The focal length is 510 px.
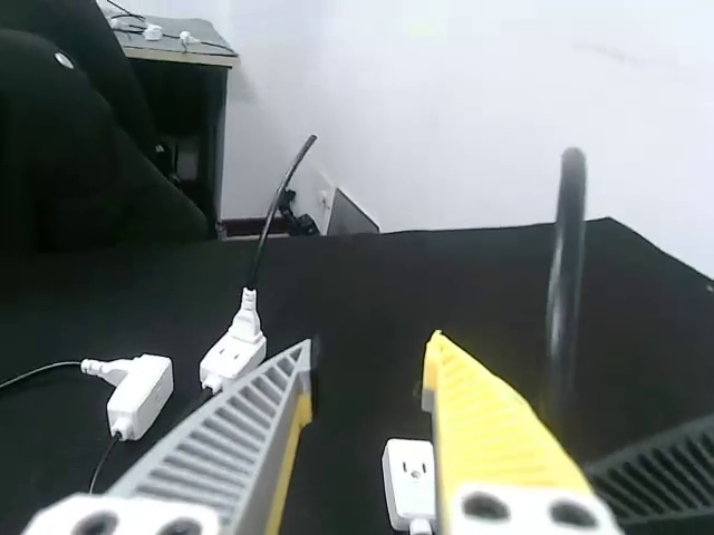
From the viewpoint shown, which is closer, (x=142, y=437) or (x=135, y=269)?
(x=142, y=437)

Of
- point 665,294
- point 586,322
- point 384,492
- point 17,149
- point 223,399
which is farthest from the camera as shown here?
point 665,294

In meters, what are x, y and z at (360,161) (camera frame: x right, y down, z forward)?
(0.040, -0.250, 1.259)

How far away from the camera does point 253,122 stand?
4.914 ft

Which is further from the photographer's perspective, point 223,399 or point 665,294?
point 665,294

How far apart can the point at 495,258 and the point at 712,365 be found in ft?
0.722

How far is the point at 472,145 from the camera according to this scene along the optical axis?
3.057ft

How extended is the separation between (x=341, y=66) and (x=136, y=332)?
1.057 m

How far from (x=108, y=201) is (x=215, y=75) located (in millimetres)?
1087

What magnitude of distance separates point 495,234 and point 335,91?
0.840 meters

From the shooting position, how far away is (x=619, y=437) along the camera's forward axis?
37.1 cm

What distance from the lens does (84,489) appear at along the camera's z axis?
27.4 centimetres

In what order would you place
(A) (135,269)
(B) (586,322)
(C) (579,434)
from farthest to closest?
(B) (586,322) > (A) (135,269) > (C) (579,434)

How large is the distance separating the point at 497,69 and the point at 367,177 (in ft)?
1.478

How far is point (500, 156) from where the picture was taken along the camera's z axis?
0.879 metres

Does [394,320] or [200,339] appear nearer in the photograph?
[200,339]

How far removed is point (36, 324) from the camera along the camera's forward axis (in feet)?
1.216

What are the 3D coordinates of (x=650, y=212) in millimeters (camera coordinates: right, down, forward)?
(403, -65, 672)

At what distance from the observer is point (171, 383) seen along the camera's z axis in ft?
1.094

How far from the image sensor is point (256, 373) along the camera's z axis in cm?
10.9

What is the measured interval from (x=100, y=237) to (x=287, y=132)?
1.105 m

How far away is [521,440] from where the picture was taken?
8.8cm

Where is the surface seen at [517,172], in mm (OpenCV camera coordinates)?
(288, -150, 851)
